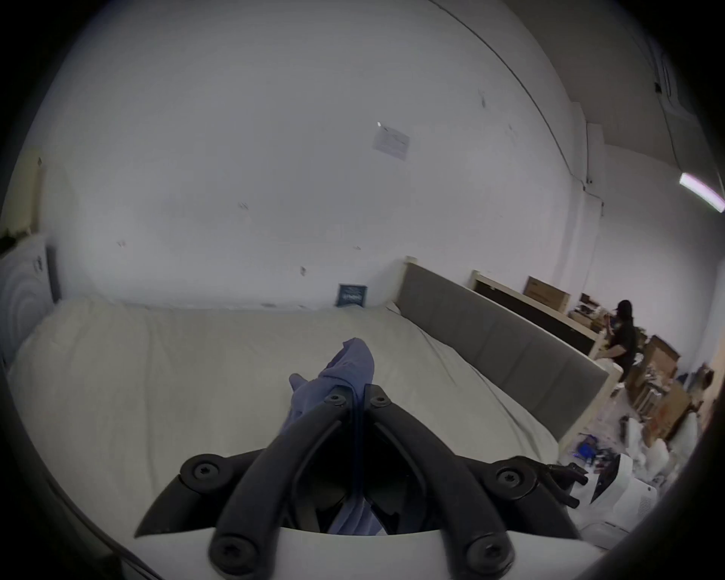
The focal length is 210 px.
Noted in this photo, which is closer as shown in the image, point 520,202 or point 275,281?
point 275,281

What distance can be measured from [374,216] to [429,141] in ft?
2.073

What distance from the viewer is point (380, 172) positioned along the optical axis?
104.8 centimetres

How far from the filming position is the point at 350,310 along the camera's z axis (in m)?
1.174

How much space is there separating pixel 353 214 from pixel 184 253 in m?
0.863

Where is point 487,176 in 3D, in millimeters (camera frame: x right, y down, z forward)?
(1006, -924, 1395)

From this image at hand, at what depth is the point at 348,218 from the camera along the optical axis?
1.075 meters

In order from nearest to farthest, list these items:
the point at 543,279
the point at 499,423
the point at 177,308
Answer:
the point at 499,423, the point at 177,308, the point at 543,279

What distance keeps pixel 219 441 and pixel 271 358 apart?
34.1cm

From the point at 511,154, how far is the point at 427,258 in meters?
1.417

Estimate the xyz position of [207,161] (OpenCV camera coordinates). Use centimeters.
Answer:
(-67.2, -56.4, 66.0)

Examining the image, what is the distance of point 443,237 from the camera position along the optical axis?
1422mm

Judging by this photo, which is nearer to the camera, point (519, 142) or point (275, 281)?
point (275, 281)

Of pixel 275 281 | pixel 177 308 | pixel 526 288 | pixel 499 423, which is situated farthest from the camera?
pixel 526 288

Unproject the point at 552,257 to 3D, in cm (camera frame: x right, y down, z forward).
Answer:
(326.5, -58.3, 274.0)

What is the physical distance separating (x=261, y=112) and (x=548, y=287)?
311.2 cm

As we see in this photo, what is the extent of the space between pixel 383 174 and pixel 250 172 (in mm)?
681

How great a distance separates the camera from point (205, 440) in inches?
12.07

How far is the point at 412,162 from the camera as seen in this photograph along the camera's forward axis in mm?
1098

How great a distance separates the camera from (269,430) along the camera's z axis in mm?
402

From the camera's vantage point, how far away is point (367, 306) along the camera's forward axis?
134.1cm

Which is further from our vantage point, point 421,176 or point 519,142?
point 519,142

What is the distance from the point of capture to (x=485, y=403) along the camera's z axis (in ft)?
1.977
